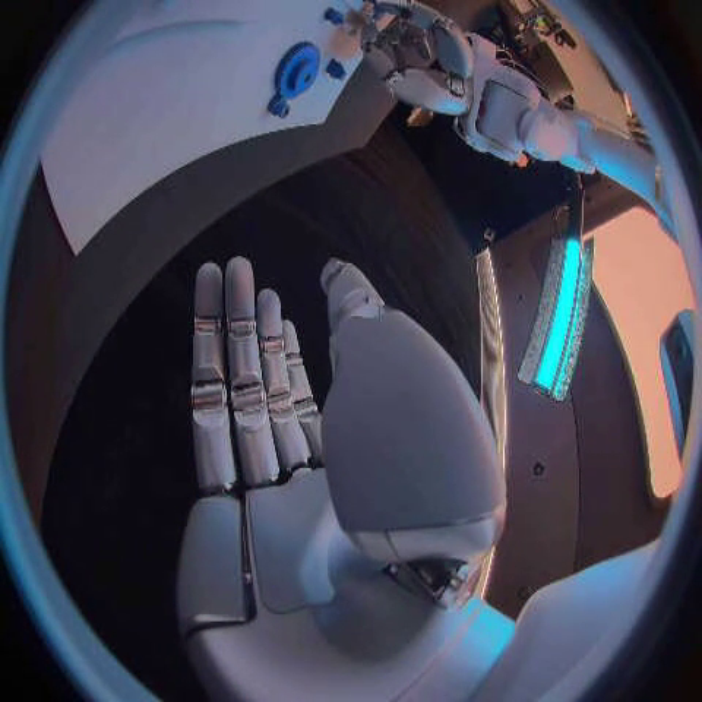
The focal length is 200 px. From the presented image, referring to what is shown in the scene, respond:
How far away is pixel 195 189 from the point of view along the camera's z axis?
0.159 metres

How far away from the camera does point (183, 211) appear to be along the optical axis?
166 mm

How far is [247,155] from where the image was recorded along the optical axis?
19.8 cm

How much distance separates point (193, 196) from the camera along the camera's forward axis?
0.542 ft

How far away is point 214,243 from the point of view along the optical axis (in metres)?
0.246

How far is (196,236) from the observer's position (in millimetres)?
225

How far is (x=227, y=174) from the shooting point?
0.192 meters

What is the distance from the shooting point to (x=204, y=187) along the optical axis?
0.171m

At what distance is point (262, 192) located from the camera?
30.9 centimetres
